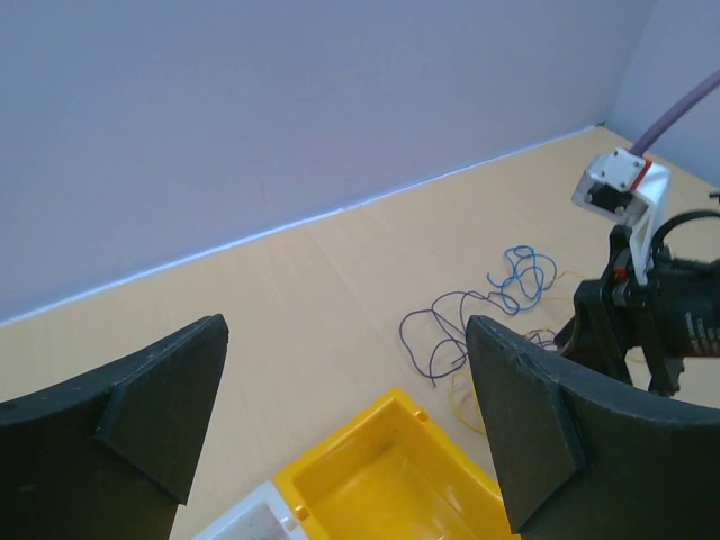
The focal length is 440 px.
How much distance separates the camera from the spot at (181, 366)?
roughly 11.5 centimetres
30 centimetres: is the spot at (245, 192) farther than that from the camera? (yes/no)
yes
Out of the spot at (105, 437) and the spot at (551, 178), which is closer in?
the spot at (105, 437)
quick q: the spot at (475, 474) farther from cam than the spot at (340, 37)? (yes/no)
no
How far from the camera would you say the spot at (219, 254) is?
roughly 58.3 centimetres
